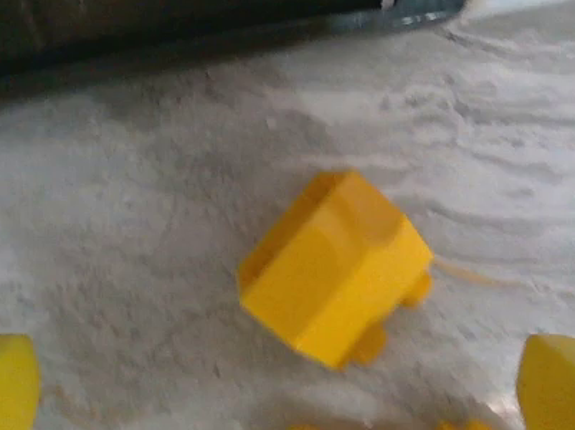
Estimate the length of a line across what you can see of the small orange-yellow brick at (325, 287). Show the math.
Physical span ≈ 3.1 cm
Opposite edges: (281, 340), (394, 207)
Span in pixels = √((394 - 281)² + (340 - 207)²) = 175 px
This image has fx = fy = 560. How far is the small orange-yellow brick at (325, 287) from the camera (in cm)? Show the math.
Distance from the camera = focal length × physical span / span in pixels = 560 × 3.1 / 175 = 9.9 cm
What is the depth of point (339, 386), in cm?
13.2
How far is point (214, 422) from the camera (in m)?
0.129
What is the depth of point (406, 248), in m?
0.104
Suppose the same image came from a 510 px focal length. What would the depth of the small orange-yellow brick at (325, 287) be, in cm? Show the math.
Distance from the camera = focal length × physical span / span in pixels = 510 × 3.1 / 175 = 9.0 cm
